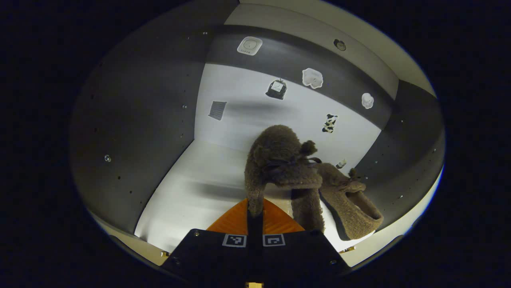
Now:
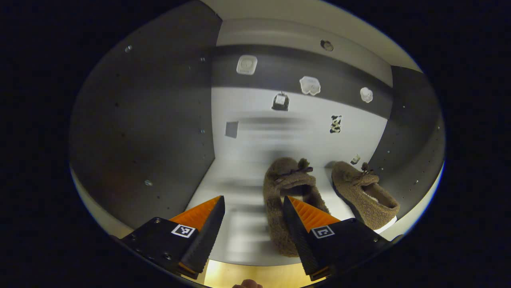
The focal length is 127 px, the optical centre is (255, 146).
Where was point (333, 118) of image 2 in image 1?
[329, 117]
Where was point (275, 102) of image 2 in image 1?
[271, 88]
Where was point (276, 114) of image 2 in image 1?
[269, 101]
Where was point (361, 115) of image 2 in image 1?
[357, 120]
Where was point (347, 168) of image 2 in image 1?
[334, 171]
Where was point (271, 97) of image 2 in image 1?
[268, 82]
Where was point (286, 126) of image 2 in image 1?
[277, 116]
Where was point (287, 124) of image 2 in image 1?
[278, 113]
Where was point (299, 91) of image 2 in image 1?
[300, 81]
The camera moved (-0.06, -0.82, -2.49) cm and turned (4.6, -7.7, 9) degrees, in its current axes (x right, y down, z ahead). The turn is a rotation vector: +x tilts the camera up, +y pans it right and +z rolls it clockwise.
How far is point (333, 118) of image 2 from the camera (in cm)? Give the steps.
In image 1: (329, 117)
Lens distortion: too large to triangulate
Estimated depth: about 24.4 cm
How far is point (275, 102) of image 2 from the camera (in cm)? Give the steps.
In image 1: (271, 88)
Lens distortion: too large to triangulate
Estimated depth: about 24.0 cm
